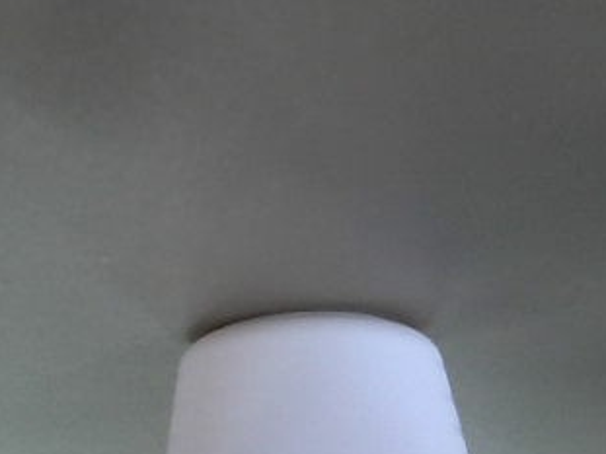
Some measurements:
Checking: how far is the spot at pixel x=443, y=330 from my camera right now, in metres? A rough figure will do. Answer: 0.20 m
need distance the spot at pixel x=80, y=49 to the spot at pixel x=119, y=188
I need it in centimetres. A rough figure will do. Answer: 4 cm
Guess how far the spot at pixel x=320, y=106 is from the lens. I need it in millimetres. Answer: 112 mm
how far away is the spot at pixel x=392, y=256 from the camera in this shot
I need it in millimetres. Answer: 161 mm
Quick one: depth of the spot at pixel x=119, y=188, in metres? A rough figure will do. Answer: 0.13 m
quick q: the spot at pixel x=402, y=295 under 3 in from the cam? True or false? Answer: false
